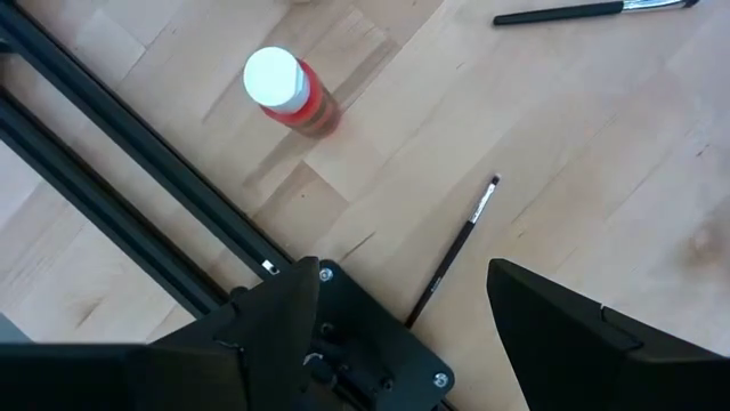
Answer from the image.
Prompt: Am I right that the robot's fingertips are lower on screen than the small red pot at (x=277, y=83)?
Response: yes

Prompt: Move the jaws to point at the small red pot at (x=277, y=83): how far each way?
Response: left by 5.2cm, up by 5.2cm

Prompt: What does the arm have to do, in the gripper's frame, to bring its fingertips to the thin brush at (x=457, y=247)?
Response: right by 5.3cm, down by 6.0cm, forward by 14.3cm

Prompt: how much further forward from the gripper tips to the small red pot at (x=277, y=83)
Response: 8.1cm

